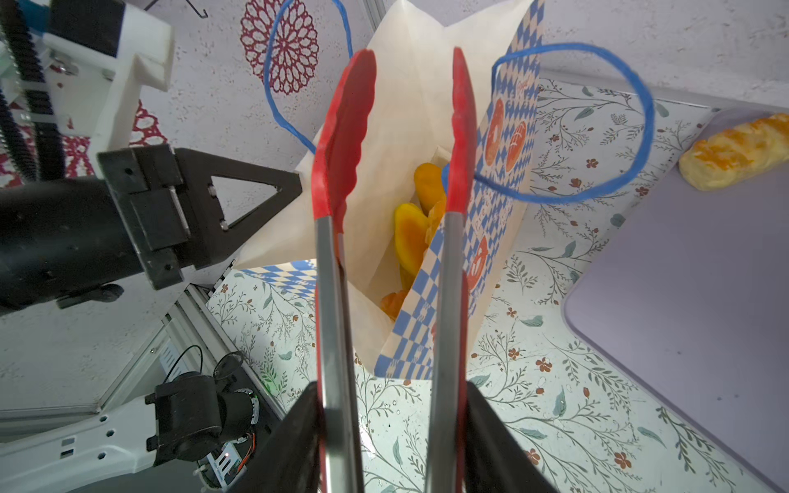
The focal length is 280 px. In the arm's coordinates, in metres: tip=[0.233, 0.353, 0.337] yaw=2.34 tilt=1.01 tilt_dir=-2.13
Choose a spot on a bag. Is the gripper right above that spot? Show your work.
Bag: pixel (398, 348)
Spot straight below the gripper: (389, 397)
Error right in the image ≈ -0.021 m, after correcting for the viewing angle (in raw pixels, the point is right of the landing spot)
Error up in the image ≈ 0.026 m
Image right, in the arm's axes = (cos(yaw), sin(yaw)) = (cos(2.34), sin(2.34)) = (-0.696, 0.718)
Image up, in the arm's axes = (-sin(yaw), cos(yaw)) = (-0.718, -0.696)
Move = error right * image right + error up * image up = -0.021 * (-0.696, 0.718) + 0.026 * (-0.718, -0.696) = (-0.004, -0.033) m
New position = tip + move = (0.233, 0.353) + (-0.004, -0.033) = (0.229, 0.320) m
Length of the move = sqrt((-0.004)^2 + (-0.033)^2) = 0.033 m
Lined up (within 0.02 m)? 0.033 >= 0.02, so no
